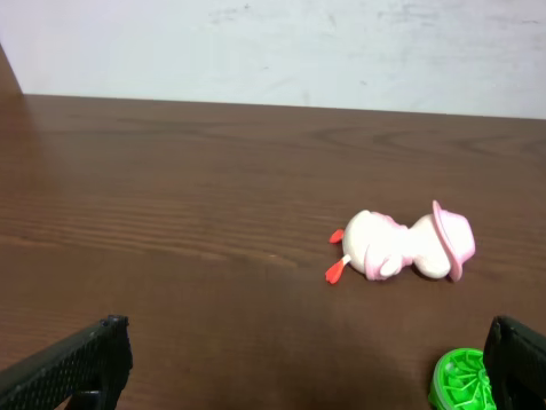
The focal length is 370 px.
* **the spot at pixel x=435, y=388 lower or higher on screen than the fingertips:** lower
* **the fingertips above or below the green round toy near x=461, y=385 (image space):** above
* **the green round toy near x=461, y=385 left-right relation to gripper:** right
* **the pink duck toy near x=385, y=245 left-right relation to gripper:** right
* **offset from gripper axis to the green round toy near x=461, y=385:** right by 9.5 cm / down by 12.1 cm
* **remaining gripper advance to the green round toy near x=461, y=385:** 7.9 cm
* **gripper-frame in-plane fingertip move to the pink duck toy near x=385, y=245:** right by 6.6 cm / down by 8.9 cm
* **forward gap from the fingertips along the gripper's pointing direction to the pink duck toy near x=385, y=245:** 18.3 cm
